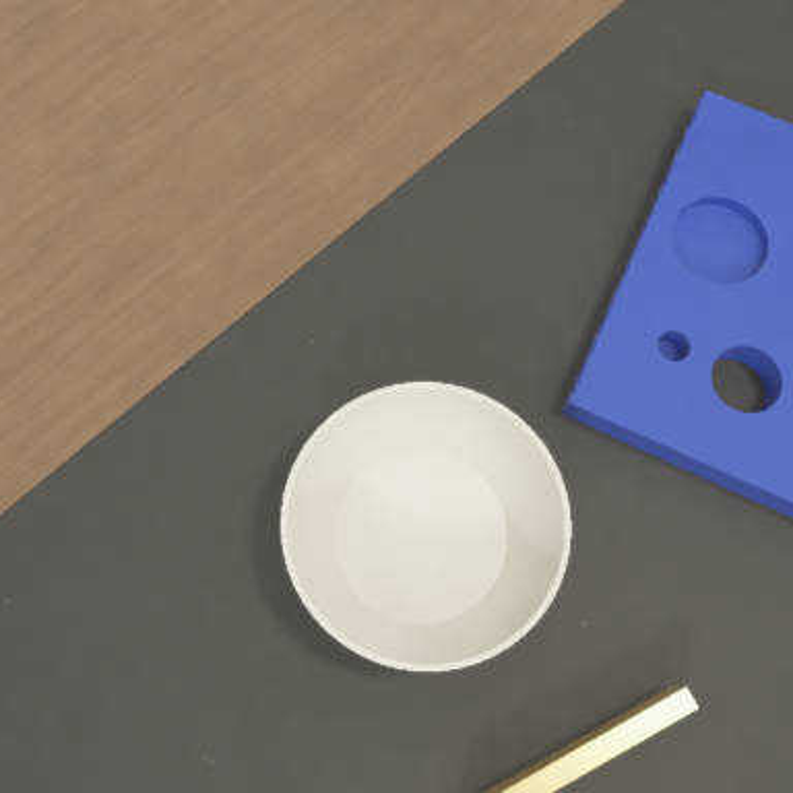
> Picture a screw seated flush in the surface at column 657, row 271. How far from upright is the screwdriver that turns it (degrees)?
0 deg
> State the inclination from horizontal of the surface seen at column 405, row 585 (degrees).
0 deg
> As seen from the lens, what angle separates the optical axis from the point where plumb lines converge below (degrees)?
17 deg
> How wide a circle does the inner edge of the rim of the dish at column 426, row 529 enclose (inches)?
4.0 in
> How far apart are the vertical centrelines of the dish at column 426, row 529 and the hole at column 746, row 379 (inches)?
5.8 in
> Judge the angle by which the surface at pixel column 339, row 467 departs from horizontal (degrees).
61 deg
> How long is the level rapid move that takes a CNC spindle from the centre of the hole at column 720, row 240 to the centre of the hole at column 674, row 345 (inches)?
2.1 in
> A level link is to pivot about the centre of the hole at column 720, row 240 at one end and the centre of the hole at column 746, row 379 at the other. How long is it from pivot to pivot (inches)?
2.5 in
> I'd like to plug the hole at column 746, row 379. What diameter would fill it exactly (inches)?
1.2 in
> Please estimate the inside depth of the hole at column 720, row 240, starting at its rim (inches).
0.3 in
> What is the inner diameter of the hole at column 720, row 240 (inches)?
1.7 in
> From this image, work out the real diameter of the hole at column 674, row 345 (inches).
0.5 in
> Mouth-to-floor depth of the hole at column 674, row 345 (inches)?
0.5 in
